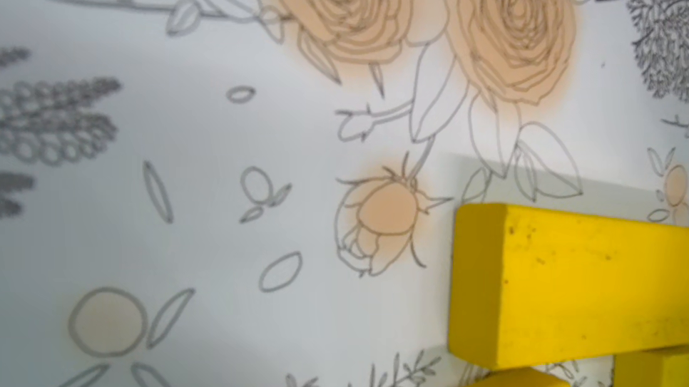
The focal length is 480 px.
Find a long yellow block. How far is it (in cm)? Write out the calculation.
Position in the image: (566, 286)
Edges: (583, 357), (594, 216)
Size in pixels = sqrt((594 - 583)^2 + (357 - 216)^2) = 141 px
True size: about 2.8 cm
Depth = focal length * true size / size in pixels = 480 * 2.8 / 141 = 9.5 cm
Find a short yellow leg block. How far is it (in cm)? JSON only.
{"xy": [661, 380], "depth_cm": 12.4}
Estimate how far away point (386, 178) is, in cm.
9.1
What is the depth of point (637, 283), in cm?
11.3
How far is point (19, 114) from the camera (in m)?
0.06
